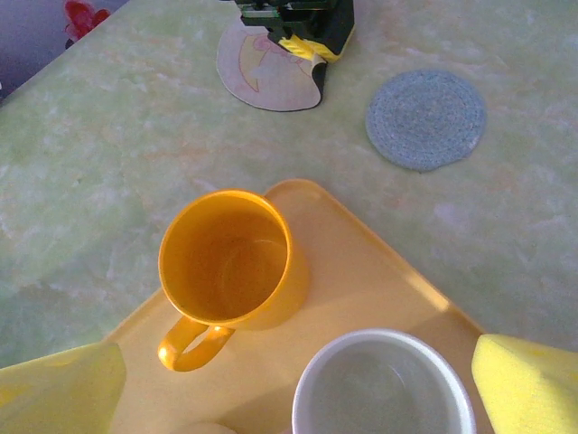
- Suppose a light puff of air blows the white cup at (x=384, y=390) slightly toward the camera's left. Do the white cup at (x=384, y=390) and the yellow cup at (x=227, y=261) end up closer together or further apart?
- Closer together.
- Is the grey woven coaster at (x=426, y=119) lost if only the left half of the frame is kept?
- Yes.
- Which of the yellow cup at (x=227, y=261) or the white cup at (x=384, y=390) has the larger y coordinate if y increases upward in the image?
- The yellow cup.
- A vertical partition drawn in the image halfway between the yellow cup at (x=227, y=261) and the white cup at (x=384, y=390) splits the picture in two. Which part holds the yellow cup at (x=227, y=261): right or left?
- Left.
